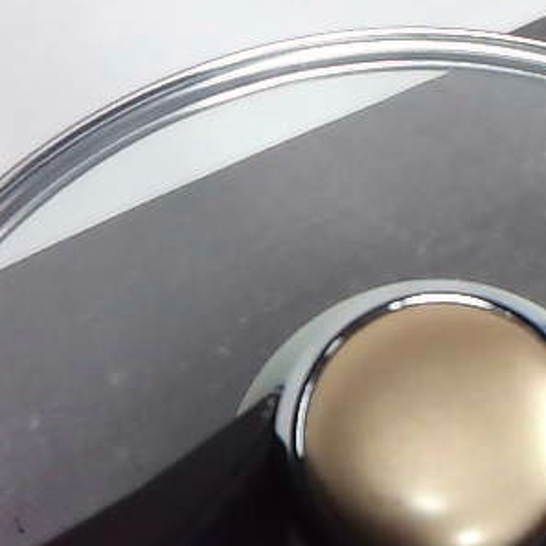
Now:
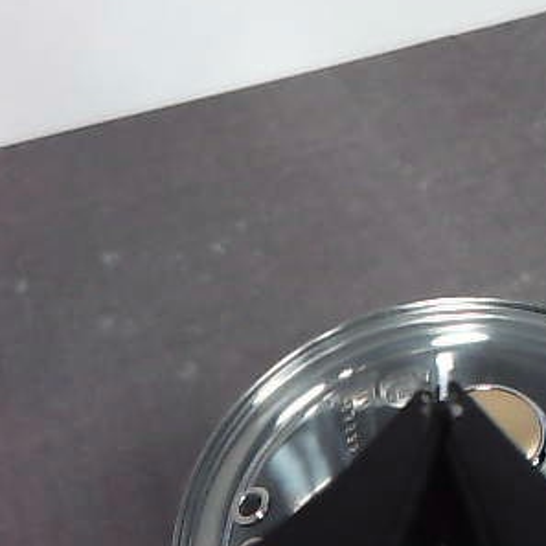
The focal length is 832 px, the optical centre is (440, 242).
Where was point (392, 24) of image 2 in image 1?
[369, 73]
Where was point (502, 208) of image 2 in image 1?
[504, 266]
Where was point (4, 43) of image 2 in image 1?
out of view
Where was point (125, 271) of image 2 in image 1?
[135, 391]
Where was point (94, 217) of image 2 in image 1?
[97, 334]
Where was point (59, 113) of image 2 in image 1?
[48, 224]
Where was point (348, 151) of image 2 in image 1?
[341, 222]
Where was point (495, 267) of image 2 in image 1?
hidden
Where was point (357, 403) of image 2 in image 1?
out of view
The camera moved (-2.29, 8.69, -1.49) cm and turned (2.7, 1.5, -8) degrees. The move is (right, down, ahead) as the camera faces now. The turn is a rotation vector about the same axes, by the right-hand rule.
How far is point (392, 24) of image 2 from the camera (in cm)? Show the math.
In image 1: (369, 73)
Lens distortion: small
Corrected for the turn = (369, 73) rotated by (-2.7, -1.5, 8) degrees = (369, 103)
Shift in y = 103 − 24 = 79 px
Pixels from centre = 103 − 242 = -139 px
Depth = (focal length × move down − pixels from centre × move ahead) ÷ shift = (832 × 8.69 − (-139) × (-1.49)) ÷ 79 = (7230.08 − 207.11) ÷ 79 = 7022.97 ÷ 79 = 88.9 cm
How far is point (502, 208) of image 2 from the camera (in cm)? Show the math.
In image 1: (504, 266)
Lens distortion: small
Corrected for the turn = (504, 266) rotated by (-2.7, -1.5, 8) degrees = (476, 312)
Shift in y = 312 − 208 = 104 px
Pixels from centre = 312 − 242 = 70 px
Depth = (focal length × move down − pixels from centre × move ahead) ÷ shift = (832 × 8.69 − 70 × (-1.49)) ÷ 104 = (7230.08 − (-104.3)) ÷ 104 = 7334.38 ÷ 104 = 70.5 cm
